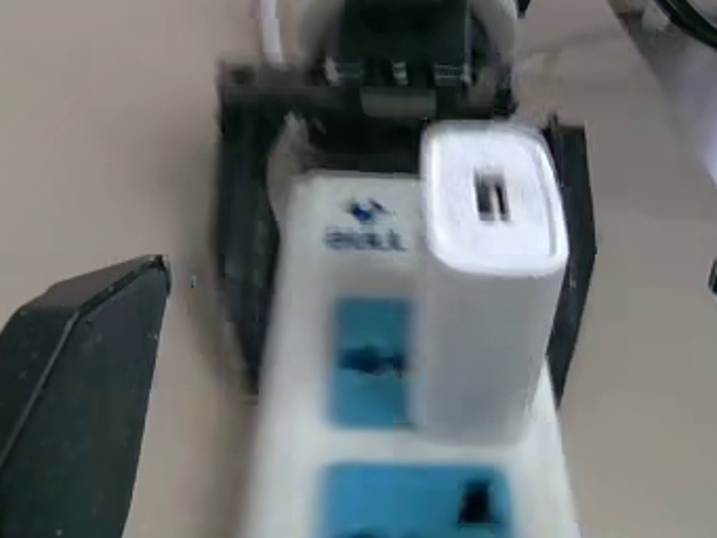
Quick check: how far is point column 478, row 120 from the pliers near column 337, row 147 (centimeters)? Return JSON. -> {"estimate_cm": null}
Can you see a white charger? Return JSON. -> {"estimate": true}
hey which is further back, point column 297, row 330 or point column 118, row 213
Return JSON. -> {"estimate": "point column 118, row 213"}
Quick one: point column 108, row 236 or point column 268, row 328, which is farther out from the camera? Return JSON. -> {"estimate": "point column 108, row 236"}
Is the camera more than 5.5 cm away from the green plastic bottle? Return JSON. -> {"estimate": null}
